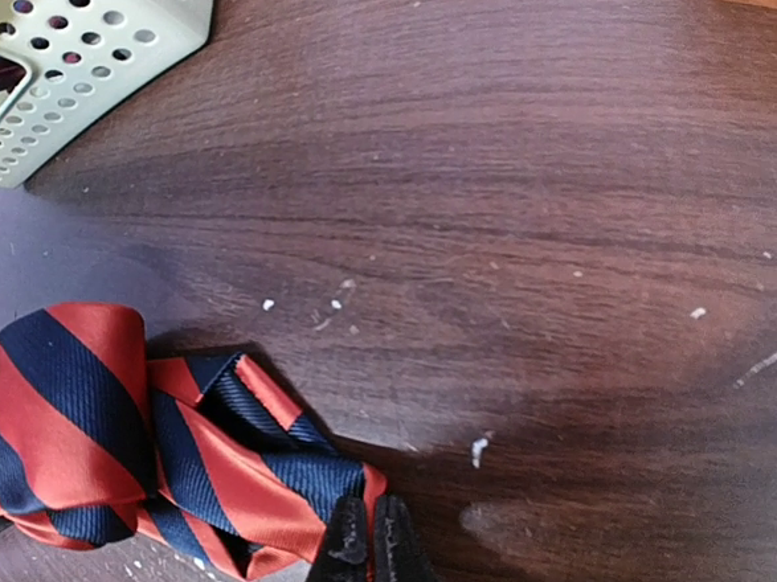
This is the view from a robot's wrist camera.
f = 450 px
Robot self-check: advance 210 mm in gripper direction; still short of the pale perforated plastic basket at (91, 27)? Nope
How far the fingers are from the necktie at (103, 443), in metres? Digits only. 0.069
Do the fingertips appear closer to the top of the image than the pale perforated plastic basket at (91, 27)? Nope
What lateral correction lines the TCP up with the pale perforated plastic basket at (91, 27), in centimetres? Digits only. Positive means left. +10.0
